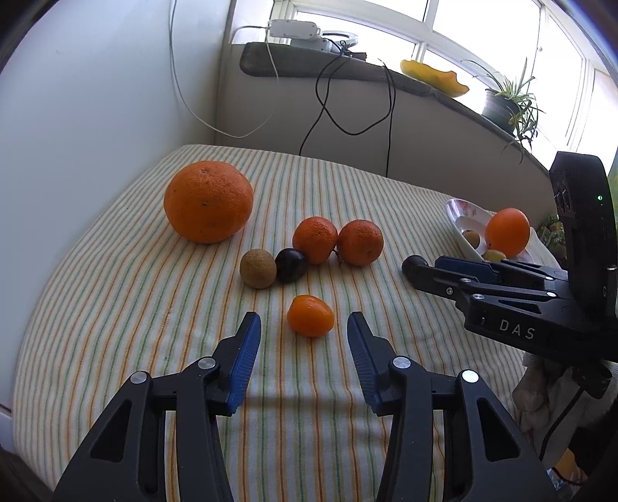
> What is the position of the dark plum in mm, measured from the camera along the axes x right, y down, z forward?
(-9, 5, 160)
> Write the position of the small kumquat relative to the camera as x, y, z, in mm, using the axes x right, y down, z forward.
(3, 32, 128)
